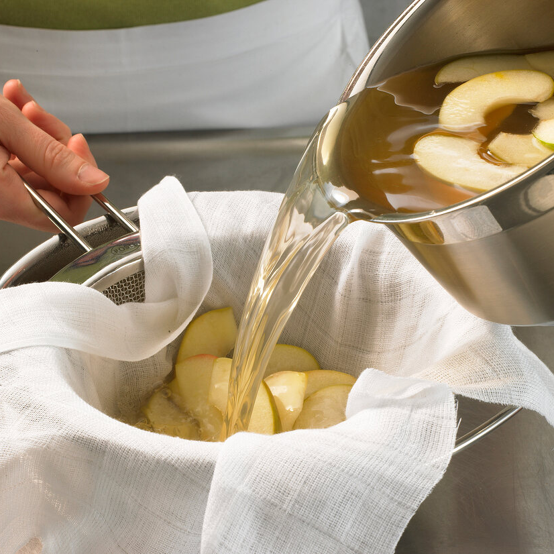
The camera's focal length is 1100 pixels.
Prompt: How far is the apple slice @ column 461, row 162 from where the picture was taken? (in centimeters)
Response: Roughly 50.3 cm.

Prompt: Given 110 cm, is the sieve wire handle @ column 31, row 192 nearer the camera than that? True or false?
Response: True.

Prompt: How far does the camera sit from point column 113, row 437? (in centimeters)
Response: Roughly 49.0 cm.

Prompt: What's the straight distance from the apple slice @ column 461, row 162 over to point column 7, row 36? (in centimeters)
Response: Roughly 40.9 cm.

